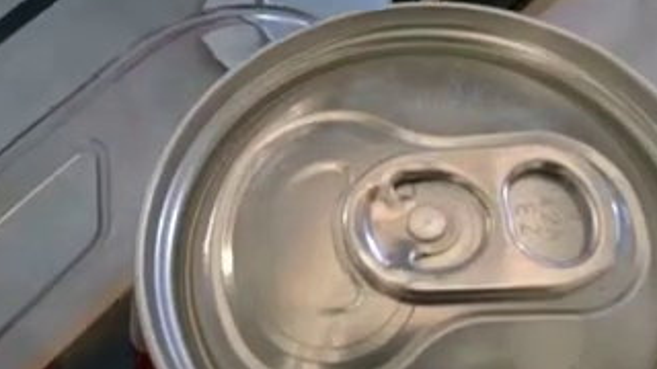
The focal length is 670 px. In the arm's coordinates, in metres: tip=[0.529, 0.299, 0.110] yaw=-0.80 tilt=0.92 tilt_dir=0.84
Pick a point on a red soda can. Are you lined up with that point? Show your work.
Red soda can: pixel (430, 257)
Going straight down, the gripper lands at: (383, 338)
Error right in the image ≈ 0.005 m
Error up in the image ≈ -0.013 m (measured parallel to the ground, though from here the point appears above the landing spot)
Image right, in the arm's axes = (cos(yaw), sin(yaw)) = (cos(-0.80), sin(-0.80)) = (0.697, -0.717)
Image up, in the arm's axes = (-sin(yaw), cos(yaw)) = (0.717, 0.697)
Move = error right × image right + error up × image up = 0.005 × (0.697, -0.717) + (-0.013) × (0.717, 0.697) = (-0.006, -0.013) m
Goal = tip + move = (0.529, 0.299) + (-0.006, -0.013) = (0.523, 0.286) m
Distance to move = √((-0.006)² + (-0.013)²) = 0.014 m
Lined up (within 0.02 m)? 0.014 < 0.02, so yes
